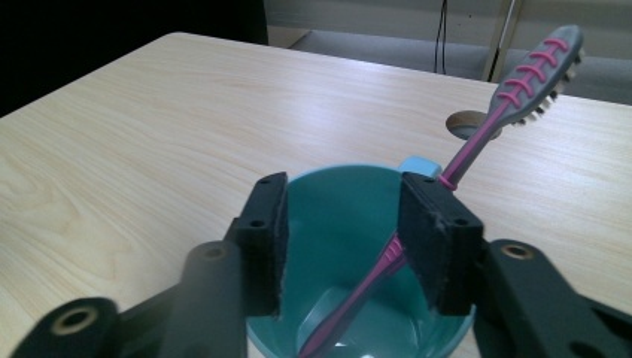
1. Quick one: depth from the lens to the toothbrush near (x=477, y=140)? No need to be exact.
88 mm, roughly.
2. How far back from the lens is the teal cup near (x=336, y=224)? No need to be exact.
The camera is 166 mm from the teal cup near (x=336, y=224).
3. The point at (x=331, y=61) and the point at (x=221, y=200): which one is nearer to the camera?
The point at (x=221, y=200) is nearer.
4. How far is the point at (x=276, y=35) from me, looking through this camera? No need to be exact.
The camera is 2006 mm from the point at (x=276, y=35).
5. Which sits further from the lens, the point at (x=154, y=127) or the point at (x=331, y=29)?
Looks like the point at (x=331, y=29).
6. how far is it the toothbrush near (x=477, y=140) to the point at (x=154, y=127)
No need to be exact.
Close to 375 mm.
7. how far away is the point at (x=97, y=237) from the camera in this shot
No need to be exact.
Roughly 266 mm.
